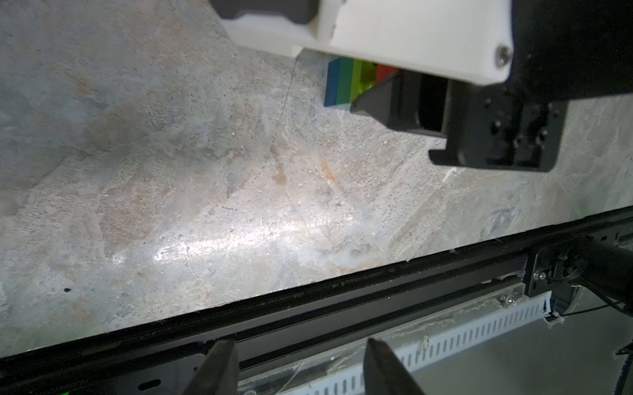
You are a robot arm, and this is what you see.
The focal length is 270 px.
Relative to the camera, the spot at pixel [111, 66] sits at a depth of 157 mm.
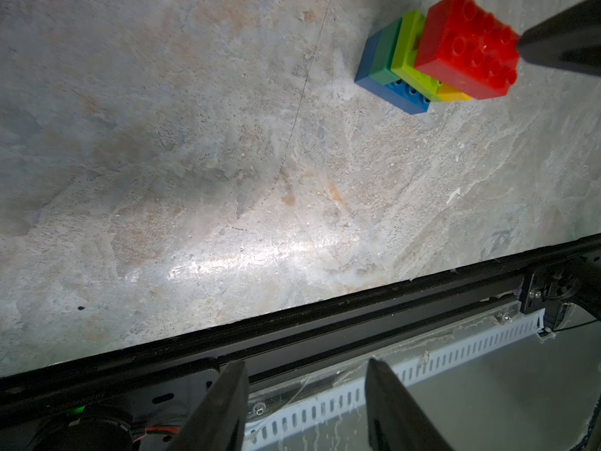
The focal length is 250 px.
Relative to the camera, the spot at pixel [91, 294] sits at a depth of 177 mm.
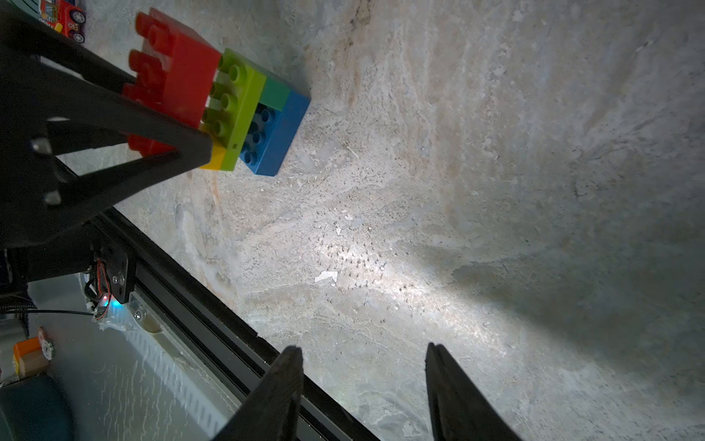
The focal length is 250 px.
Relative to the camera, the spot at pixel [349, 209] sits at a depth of 174 mm.
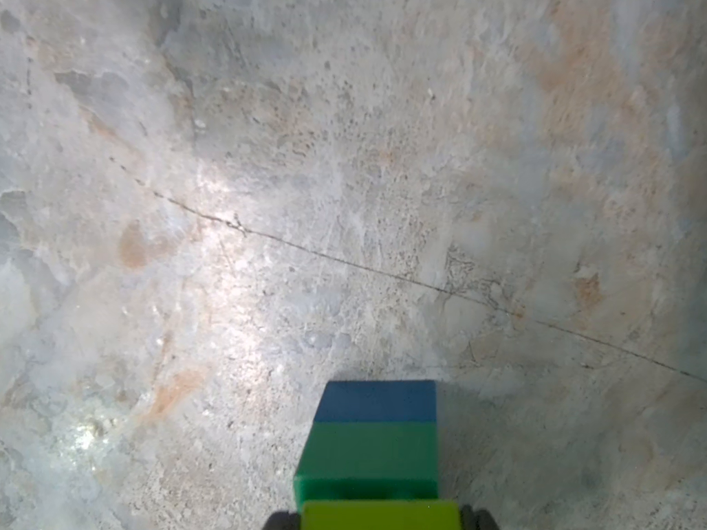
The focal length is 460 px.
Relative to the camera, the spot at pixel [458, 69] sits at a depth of 105 mm.
